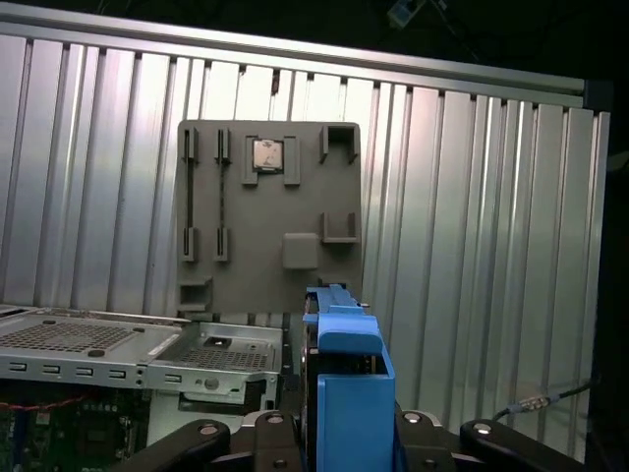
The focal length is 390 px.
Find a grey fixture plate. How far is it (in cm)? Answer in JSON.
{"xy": [270, 217], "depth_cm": 44.0}
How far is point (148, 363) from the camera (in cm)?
27.0
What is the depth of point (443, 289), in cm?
46.0
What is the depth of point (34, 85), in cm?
43.1
